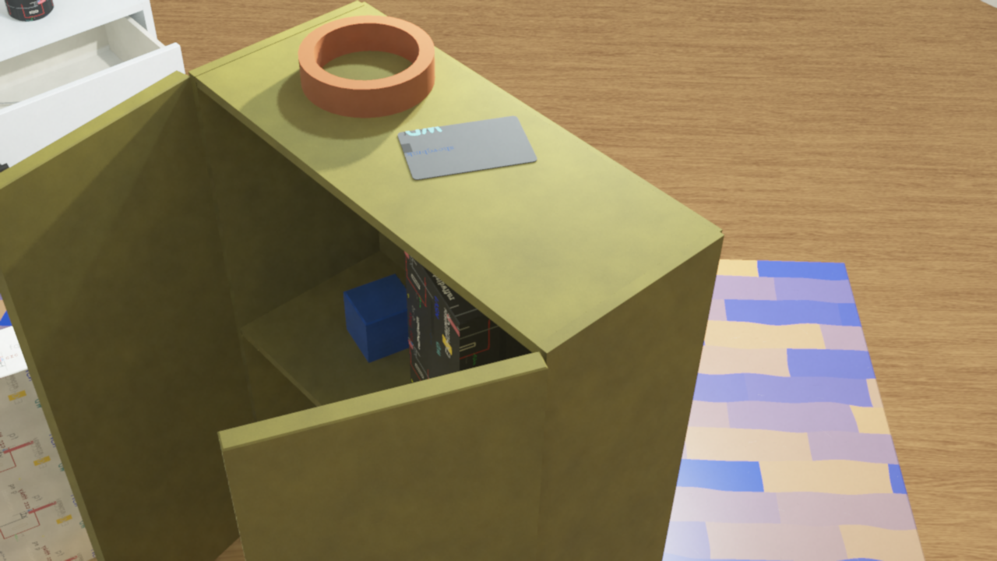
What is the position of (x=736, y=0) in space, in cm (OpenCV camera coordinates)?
(71.4, -84.1, 364.5)

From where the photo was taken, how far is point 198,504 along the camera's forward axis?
3.720 ft

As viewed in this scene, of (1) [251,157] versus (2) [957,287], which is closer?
(1) [251,157]

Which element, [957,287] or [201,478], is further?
[957,287]

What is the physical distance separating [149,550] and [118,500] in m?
0.09

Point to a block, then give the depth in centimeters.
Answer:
[378,317], 100.8 centimeters

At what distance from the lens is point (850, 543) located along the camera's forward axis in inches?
48.55

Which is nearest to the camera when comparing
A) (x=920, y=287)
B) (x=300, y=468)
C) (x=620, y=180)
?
(x=300, y=468)

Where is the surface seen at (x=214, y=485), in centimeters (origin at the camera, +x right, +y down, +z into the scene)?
(-26.7, 19.3, 114.3)

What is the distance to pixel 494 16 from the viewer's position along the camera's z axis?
11.657ft

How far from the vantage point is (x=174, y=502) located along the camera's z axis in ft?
3.61

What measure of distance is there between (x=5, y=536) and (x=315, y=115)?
0.55 meters

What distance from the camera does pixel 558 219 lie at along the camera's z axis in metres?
0.78

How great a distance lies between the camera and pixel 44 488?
1110 millimetres

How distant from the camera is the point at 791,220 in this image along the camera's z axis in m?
2.90

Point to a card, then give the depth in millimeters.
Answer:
(466,147), 828 millimeters

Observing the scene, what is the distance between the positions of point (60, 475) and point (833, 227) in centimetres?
215.9

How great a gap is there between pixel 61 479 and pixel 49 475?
0.01 metres

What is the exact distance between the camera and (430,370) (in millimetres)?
936
